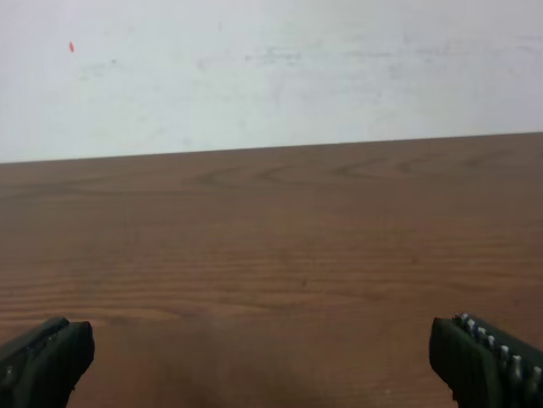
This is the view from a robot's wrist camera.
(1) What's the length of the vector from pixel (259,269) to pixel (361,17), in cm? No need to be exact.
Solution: roughly 40 cm
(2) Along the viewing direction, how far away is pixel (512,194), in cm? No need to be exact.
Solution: The camera is 48 cm from pixel (512,194).
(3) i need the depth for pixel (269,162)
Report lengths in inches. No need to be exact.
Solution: It's about 23 in away.
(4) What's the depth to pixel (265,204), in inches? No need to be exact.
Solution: It's roughly 18 in from the lens.
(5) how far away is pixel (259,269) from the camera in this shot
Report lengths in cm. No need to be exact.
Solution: The camera is 37 cm from pixel (259,269).
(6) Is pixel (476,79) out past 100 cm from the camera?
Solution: No.
